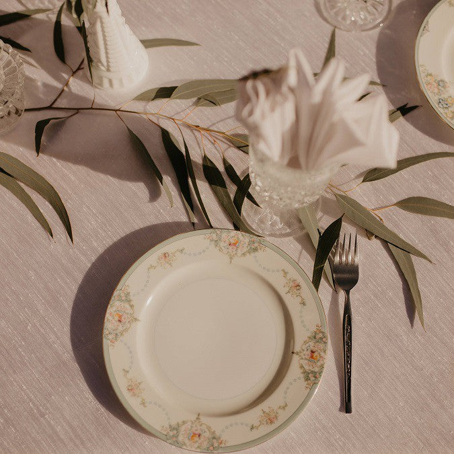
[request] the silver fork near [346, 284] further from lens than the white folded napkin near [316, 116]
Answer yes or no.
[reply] yes
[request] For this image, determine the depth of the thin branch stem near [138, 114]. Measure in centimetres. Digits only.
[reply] 77.2
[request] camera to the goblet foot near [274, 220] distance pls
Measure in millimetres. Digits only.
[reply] 751
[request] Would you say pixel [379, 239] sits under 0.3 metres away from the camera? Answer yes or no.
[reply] no
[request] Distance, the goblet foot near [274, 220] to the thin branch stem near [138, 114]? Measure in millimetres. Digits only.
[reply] 199
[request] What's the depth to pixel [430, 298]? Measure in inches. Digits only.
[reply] 29.2
